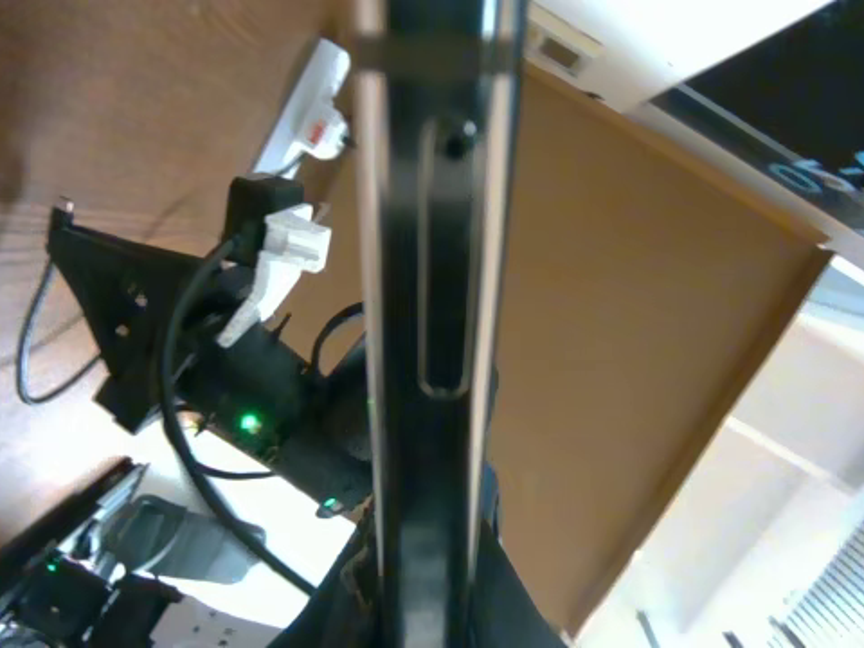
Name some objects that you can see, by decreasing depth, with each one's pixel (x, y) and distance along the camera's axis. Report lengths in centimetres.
1. brown cardboard panel: [641, 296], 97.4 cm
2. white power strip: [308, 121], 57.4 cm
3. white plastic plug: [323, 132], 57.2 cm
4. white plastic plug: [294, 245], 27.7 cm

